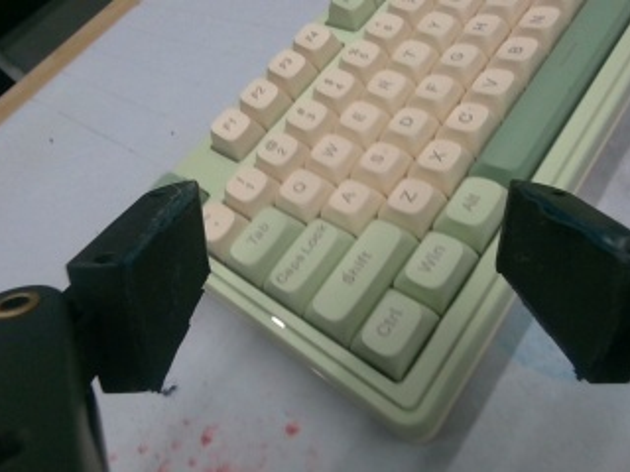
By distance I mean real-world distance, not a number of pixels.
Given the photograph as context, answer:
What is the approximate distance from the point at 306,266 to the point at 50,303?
79 mm

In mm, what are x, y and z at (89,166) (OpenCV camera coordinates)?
(-139, -43, 266)

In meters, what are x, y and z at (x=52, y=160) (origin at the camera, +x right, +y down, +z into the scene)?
(-0.172, -0.050, 0.284)

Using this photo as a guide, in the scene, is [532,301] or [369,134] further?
[369,134]

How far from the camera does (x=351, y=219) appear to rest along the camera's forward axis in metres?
0.144

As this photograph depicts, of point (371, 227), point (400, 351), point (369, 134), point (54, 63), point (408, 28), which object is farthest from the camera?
point (54, 63)

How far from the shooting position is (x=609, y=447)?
0.370 feet

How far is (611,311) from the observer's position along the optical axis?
7.2 centimetres

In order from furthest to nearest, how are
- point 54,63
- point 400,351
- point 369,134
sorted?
point 54,63
point 369,134
point 400,351

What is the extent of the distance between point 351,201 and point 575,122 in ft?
0.270

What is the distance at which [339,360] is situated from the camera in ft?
0.416

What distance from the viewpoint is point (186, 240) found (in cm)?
9.7

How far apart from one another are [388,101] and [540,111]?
2.15 inches

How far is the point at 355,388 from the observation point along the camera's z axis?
0.403ft

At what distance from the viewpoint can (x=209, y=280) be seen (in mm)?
156

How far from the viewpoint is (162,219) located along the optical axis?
0.088 meters

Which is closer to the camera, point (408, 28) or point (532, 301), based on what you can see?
point (532, 301)

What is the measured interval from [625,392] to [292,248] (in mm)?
108

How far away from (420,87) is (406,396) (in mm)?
113

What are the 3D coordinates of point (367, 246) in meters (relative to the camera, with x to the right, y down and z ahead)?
(0.017, 0.003, 0.136)

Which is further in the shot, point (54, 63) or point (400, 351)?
point (54, 63)

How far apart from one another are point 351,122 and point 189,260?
0.093 m

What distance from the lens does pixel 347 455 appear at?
134 millimetres
